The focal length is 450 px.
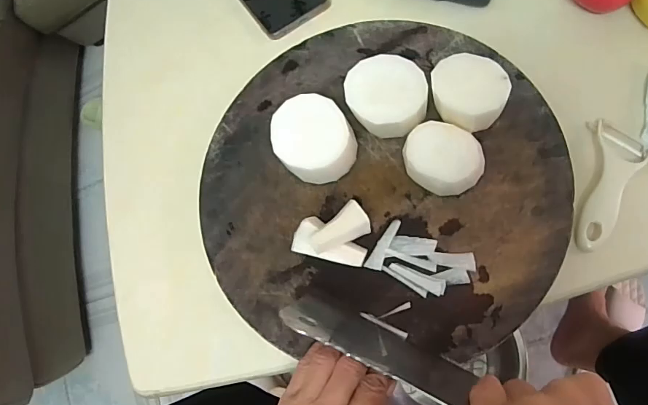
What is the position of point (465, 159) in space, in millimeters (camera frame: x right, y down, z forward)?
(101, -33, 312)

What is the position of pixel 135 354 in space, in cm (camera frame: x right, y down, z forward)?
(-19.3, 14.7, 40.8)

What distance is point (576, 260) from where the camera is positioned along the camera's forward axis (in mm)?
339

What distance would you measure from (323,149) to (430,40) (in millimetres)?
147

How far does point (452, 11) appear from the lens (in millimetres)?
424

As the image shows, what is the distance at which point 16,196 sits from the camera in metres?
0.83

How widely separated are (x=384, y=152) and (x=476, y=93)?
3.48 inches

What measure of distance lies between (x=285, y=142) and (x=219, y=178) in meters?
0.08

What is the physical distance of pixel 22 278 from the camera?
30.15 inches

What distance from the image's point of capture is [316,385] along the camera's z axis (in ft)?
0.90

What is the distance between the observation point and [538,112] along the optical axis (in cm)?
33.4

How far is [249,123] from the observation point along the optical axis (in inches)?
15.54

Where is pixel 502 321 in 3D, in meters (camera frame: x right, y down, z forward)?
(0.132, 0.085, 0.303)

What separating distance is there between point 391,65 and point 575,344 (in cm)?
45.2

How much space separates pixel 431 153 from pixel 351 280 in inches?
4.42

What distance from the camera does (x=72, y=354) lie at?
82.5cm

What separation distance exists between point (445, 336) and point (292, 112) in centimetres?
20.3

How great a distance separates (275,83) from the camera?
1.313ft
